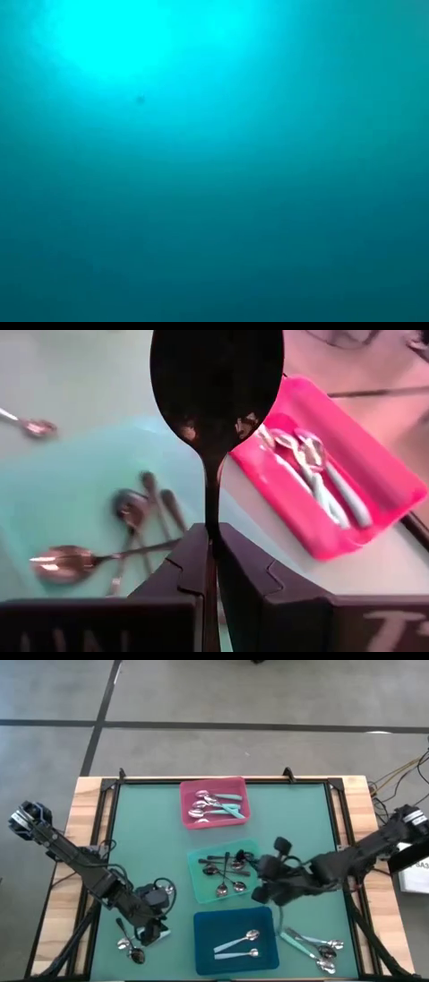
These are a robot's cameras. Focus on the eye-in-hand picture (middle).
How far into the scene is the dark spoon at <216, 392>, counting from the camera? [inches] 3.6 in
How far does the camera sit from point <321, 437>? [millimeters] 504 mm
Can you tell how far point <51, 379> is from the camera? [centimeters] 40.2 cm
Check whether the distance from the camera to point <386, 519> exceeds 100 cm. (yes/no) no
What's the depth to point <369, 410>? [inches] 95.5 in
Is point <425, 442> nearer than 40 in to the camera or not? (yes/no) no
